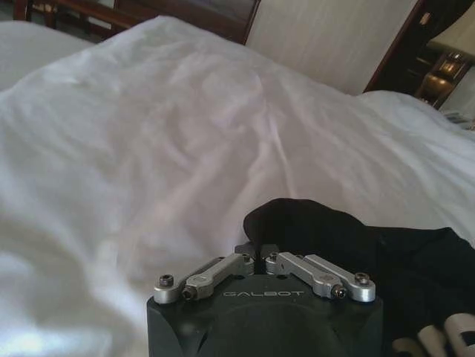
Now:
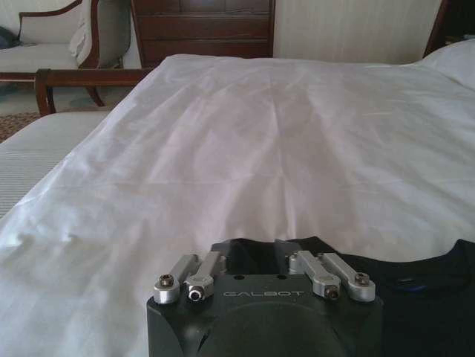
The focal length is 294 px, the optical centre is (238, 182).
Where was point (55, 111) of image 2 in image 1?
[30, 20]
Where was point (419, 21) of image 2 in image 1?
[365, 66]
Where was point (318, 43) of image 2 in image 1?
[283, 55]
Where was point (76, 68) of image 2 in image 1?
out of view
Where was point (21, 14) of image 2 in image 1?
out of view
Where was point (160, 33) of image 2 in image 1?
out of view
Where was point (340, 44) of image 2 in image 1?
[301, 62]
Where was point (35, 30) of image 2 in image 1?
out of view
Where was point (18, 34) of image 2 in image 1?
out of view
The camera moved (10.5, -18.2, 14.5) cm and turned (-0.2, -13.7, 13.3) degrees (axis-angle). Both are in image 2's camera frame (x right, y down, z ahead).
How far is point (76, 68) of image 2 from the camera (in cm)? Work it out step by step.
In image 1: out of view, so can't triangulate
Estimated depth ≈ 225.5 cm
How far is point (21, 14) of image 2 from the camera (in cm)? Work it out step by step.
In image 1: out of view, so can't triangulate
Estimated depth ≈ 263.3 cm
